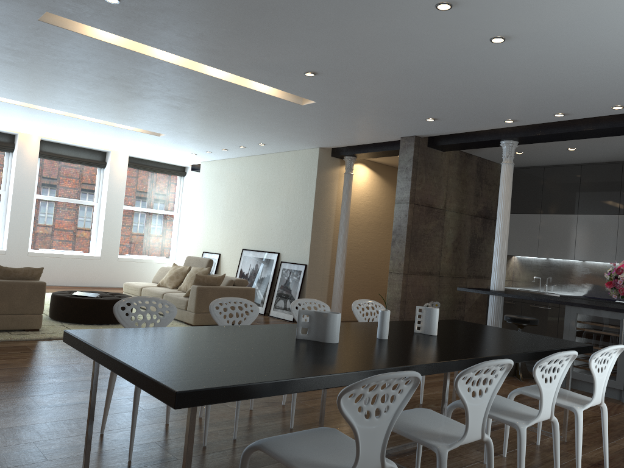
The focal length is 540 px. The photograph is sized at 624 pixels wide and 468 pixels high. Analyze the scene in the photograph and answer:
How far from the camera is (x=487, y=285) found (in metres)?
9.09

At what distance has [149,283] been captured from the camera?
31.1ft

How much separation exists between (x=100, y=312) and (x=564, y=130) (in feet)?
20.2

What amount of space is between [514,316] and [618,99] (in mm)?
2528

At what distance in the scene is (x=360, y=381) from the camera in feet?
6.04

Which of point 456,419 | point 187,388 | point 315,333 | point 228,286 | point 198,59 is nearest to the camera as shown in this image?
point 187,388

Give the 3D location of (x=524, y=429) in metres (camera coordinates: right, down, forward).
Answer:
(1.11, 1.01, 2.81)

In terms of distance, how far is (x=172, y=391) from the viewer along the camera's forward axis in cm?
181

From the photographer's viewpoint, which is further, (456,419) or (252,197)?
(252,197)

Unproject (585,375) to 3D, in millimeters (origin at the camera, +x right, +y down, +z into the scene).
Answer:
(2907, 1497, 5735)

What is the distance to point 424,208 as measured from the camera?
7878 millimetres

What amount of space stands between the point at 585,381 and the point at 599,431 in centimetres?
152

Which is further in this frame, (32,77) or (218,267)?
(218,267)

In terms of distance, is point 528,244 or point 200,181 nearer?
point 528,244

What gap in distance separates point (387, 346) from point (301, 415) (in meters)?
1.29

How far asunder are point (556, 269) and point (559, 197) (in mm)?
1218

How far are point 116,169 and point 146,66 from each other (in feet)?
22.4

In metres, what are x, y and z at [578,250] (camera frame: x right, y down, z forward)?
(4.17, 0.26, 8.46)

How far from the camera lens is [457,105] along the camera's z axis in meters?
6.04

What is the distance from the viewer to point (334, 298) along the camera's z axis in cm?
919

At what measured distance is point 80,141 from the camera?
1097 centimetres

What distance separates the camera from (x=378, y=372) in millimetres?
2445

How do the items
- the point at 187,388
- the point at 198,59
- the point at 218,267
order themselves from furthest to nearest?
the point at 218,267
the point at 198,59
the point at 187,388
